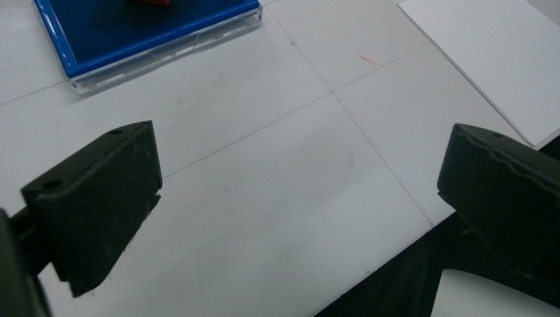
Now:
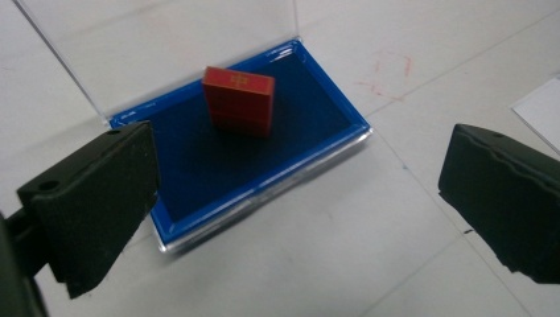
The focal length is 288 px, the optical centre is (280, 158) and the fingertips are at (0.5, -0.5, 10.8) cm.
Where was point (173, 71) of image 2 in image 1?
out of view
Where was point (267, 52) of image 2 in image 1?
out of view
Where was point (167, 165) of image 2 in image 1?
[78, 23]
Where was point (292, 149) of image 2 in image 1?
[190, 16]
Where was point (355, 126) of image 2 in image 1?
[248, 1]
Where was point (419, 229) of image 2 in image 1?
[296, 87]
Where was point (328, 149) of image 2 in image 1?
[222, 18]
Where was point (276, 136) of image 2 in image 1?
[175, 6]
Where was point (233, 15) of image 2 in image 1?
out of view
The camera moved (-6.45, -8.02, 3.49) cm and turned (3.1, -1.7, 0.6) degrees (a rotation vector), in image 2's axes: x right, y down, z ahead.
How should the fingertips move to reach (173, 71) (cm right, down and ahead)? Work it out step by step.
Same point in image 1: out of view, so can't triangulate
Depth by eye ≈ 20.3 cm
Right of the camera = (x - centre x) · depth / focal length = (173 - 280) · 20.3 / 288 = -7.5 cm
Down from the camera = (y - centre y) · depth / focal length = (71 - 158) · 20.3 / 288 = -6.1 cm
Offset = (right, down, depth) - fingertips = (-7.5, -6.1, 20.3) - (0.5, -0.5, 10.8) = (-8.0, -5.6, 9.5) cm
Between the fingers? no
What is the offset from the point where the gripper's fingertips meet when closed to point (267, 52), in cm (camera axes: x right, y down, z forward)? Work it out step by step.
Same point in image 1: out of view, so can't triangulate
Depth by eye ≈ 19.1 cm
Right of the camera = (x - centre x) · depth / focal length = (267 - 280) · 19.1 / 288 = -0.9 cm
Down from the camera = (y - centre y) · depth / focal length = (52 - 158) · 19.1 / 288 = -7.0 cm
Offset = (right, down, depth) - fingertips = (-0.9, -7.0, 19.1) - (0.5, -0.5, 10.8) = (-1.4, -6.5, 8.3) cm
Between the fingers? no
